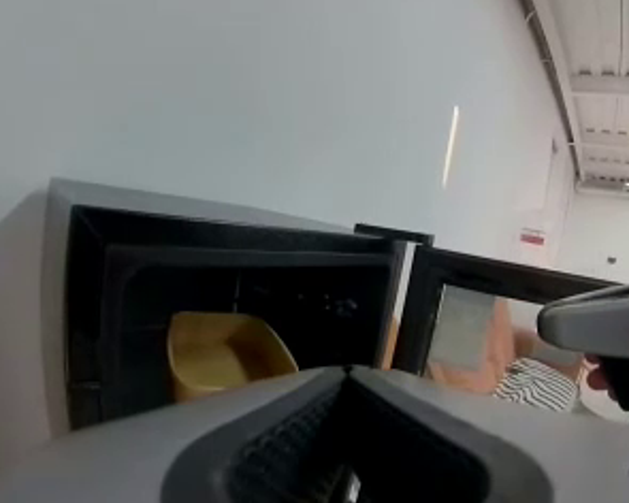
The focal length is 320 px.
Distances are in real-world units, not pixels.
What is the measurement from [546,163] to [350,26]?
10.477ft

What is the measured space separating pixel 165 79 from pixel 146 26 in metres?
0.093

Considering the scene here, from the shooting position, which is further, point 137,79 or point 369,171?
point 369,171

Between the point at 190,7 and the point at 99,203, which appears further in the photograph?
the point at 190,7

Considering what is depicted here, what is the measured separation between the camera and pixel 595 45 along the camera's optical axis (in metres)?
1.940

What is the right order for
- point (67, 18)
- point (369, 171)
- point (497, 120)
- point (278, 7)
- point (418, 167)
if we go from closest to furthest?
point (67, 18), point (278, 7), point (369, 171), point (418, 167), point (497, 120)

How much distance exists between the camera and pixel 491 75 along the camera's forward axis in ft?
4.658

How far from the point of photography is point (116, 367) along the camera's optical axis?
0.192 m

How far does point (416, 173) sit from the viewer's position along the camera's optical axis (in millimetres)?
1066

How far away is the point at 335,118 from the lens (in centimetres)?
74.8

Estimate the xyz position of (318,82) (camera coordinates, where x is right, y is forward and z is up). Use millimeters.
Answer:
(6, 682, 392)

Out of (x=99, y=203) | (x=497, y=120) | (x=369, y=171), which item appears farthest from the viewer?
(x=497, y=120)

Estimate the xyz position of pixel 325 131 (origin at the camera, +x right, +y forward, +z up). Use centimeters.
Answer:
(2.4, 73.4, 28.9)

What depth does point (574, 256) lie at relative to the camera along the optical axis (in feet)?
16.728

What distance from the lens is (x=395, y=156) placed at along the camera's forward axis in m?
0.956

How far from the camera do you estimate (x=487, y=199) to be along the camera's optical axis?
164.0cm

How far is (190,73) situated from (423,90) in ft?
2.693

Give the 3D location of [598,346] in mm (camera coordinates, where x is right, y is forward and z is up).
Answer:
(157, 142, -58)

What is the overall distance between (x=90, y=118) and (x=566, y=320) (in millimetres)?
586

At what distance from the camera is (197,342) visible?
38.0cm

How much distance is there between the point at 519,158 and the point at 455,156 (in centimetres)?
121.2

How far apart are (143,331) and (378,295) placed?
35.4 centimetres

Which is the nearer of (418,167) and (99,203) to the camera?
(99,203)
